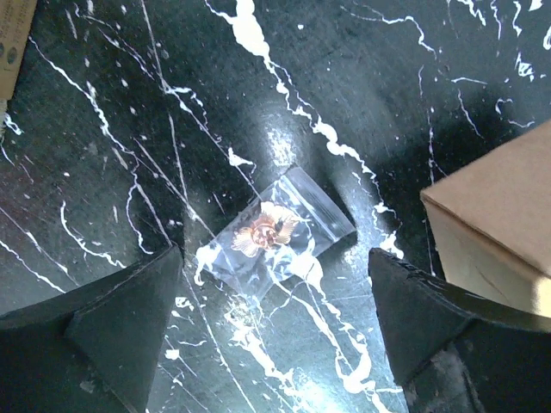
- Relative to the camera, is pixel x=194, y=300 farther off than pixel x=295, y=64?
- Yes.
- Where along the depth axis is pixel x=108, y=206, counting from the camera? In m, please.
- Roughly 0.144 m.
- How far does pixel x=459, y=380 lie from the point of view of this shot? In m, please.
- Roughly 0.071 m.
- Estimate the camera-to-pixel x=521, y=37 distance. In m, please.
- Roughly 0.146 m.
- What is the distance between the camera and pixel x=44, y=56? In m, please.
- Roughly 0.125 m.
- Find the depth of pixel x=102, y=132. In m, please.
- Roughly 0.135 m.
